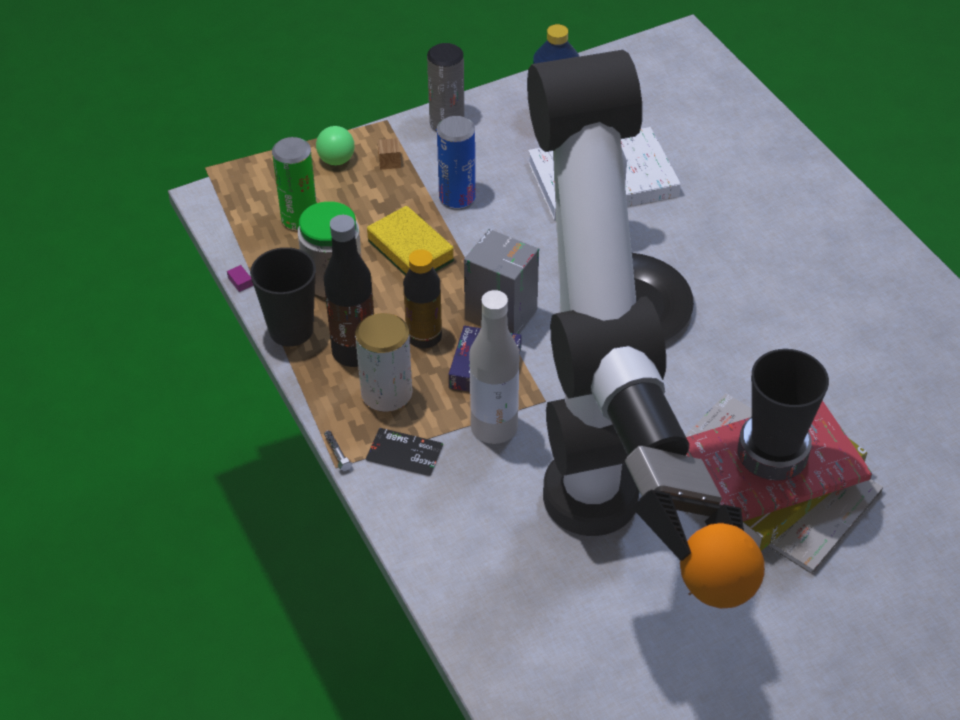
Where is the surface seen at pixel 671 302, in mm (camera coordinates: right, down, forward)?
(259, -78, 2145)

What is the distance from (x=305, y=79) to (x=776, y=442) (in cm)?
206.1

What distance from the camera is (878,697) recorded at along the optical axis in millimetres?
1758

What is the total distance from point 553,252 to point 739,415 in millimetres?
379

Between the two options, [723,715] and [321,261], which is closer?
[723,715]

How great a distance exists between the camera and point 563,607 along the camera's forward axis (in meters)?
1.84

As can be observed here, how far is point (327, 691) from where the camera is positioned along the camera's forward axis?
2586 mm

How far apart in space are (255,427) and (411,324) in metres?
0.95

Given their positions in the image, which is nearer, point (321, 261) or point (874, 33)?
point (321, 261)

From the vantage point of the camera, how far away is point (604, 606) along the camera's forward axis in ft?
6.03

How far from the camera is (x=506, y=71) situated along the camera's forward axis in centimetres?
363.9

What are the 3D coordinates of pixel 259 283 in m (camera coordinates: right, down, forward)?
(-0.287, -0.100, 2.068)

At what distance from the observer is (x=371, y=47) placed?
3700 millimetres

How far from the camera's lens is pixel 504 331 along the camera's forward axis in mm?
1867

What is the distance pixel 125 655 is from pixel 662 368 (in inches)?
54.41

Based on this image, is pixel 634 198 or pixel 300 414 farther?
pixel 634 198

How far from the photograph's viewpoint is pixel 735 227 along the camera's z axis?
2252 mm
